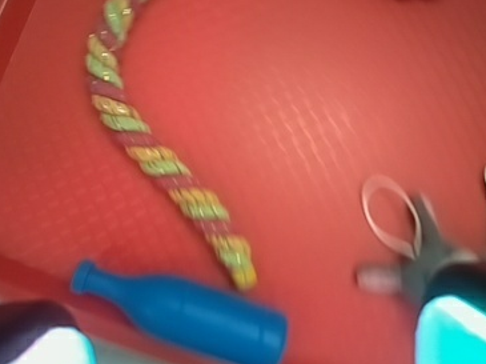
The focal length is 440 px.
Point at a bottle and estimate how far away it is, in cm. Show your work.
Pixel: (207, 320)
Endpoints: (73, 276), (284, 346)
Size in the image = sqrt((284 - 73)^2 + (346 - 276)^2) = 222 px
True size: about 10.9 cm
Depth = focal length * true size / size in the image = 440 * 10.9 / 222 = 21.6 cm
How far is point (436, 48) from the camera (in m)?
0.263
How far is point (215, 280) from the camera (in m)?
0.236
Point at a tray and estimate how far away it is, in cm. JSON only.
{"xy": [296, 80], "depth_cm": 25.2}
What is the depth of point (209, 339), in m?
0.212
